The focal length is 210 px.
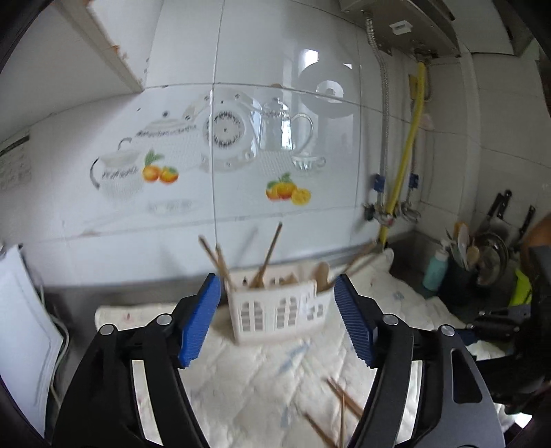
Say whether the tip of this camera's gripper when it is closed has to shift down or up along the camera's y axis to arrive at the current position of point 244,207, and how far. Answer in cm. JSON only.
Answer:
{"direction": "up", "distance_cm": 6.3}

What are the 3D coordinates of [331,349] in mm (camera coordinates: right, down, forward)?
(104, 247, 352)

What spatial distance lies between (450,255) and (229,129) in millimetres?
659

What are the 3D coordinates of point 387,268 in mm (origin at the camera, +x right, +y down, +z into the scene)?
(344, 144, 589)

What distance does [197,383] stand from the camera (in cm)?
26.3

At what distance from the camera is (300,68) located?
343 millimetres

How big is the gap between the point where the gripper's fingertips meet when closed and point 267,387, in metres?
0.277

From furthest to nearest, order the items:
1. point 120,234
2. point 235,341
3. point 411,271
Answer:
point 411,271
point 235,341
point 120,234

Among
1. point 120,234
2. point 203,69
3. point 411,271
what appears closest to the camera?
point 203,69

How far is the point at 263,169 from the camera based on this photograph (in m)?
0.387

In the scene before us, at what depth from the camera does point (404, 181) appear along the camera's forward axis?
51.4 centimetres

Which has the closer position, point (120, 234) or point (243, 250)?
point (120, 234)

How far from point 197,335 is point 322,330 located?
39.0 centimetres

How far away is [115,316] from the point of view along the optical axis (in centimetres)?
30.6

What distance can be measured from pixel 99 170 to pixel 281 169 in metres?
0.347

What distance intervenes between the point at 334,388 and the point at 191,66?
1.961 ft

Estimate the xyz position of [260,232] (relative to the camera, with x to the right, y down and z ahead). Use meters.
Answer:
(-0.034, 0.018, 0.426)

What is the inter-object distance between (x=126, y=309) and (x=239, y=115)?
1.417 ft

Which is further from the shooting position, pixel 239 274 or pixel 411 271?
pixel 411 271

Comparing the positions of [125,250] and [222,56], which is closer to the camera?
[222,56]

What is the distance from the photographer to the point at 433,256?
1.672 ft

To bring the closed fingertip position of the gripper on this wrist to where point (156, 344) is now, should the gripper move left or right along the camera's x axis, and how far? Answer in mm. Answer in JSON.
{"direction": "left", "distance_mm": 45}

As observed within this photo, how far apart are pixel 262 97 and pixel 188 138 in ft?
0.505

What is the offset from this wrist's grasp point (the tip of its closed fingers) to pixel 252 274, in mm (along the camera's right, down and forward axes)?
(-45, 59, 250)

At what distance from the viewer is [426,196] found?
1.950 feet

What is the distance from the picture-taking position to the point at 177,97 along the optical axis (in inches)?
11.16

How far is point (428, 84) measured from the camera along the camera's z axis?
38.7cm
